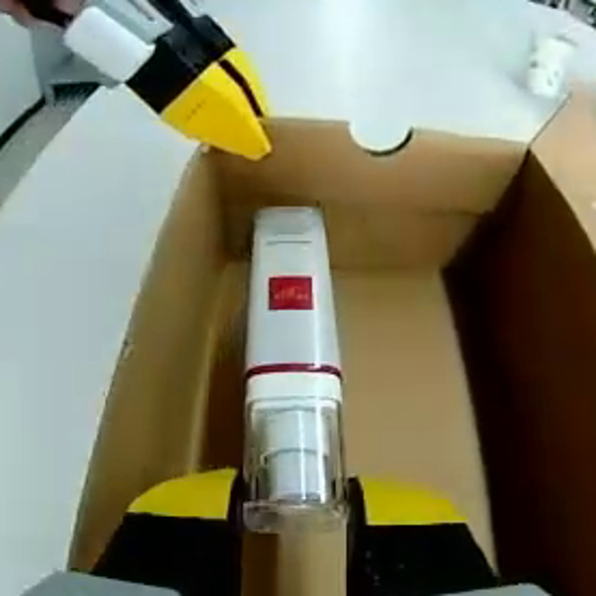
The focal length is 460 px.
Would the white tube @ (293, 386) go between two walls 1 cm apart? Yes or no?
No
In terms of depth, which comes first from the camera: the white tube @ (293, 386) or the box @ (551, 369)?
The white tube
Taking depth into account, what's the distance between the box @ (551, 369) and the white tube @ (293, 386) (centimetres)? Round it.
Roughly 11 cm
